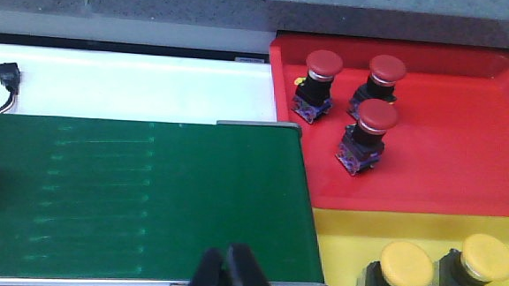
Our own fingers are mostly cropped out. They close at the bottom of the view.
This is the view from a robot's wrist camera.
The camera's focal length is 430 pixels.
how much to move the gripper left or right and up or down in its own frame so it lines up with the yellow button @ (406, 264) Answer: The gripper should go 12.6 cm right and 10.7 cm down.
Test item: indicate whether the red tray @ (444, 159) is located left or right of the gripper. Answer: Going by the photo, right.
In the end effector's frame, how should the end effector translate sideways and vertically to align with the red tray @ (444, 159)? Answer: Aligning the claw with the red tray @ (444, 159) in the tool frame takes 23.6 cm right and 9.4 cm down.
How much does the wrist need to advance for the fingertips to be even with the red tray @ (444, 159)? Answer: About 35.2 cm, forward only.
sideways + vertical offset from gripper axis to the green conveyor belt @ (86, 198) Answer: Go 11.0 cm left and 7.3 cm down.
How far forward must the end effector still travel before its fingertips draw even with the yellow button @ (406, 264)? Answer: 17.0 cm ahead.
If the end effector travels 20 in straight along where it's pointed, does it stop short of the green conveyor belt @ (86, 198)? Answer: No.
